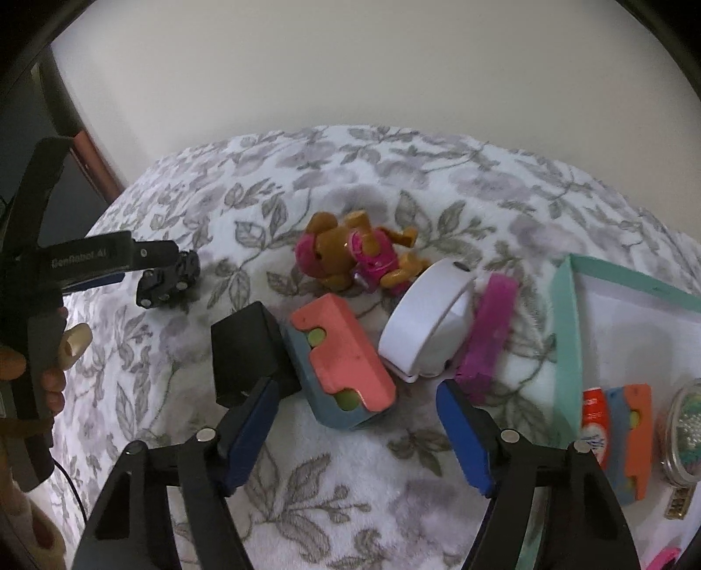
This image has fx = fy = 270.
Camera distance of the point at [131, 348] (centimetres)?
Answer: That's 18.4 centimetres.
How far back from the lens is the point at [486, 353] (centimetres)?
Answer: It's about 12.8 centimetres away.
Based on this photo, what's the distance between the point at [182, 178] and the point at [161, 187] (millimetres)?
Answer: Approximately 64 millimetres.
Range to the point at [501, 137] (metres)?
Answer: Roughly 0.246 metres from the viewpoint.
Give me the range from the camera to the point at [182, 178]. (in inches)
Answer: Estimated at 14.0 inches.
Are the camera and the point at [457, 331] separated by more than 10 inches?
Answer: no
